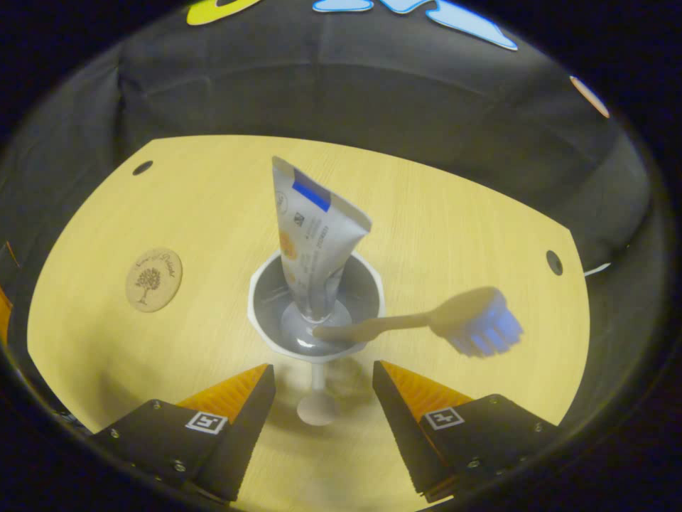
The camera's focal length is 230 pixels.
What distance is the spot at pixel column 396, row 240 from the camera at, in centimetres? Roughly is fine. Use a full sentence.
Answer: Seen from the camera, the spot at pixel column 396, row 240 lies at a depth of 32 centimetres.
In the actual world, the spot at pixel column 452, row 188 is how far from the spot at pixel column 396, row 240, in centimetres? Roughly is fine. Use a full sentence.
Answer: Measured in 3D, the distance from the spot at pixel column 452, row 188 to the spot at pixel column 396, row 240 is 21 centimetres.
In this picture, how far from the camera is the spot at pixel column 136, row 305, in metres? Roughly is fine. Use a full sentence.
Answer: The distance between the lens and the spot at pixel column 136, row 305 is 0.22 metres.
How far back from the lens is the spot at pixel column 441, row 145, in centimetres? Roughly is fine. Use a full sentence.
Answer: The camera is separated from the spot at pixel column 441, row 145 by 40 centimetres.
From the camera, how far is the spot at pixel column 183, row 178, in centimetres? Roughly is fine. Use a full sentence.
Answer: The spot at pixel column 183, row 178 is at a depth of 37 centimetres.
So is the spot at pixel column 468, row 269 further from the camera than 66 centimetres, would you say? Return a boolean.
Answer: false
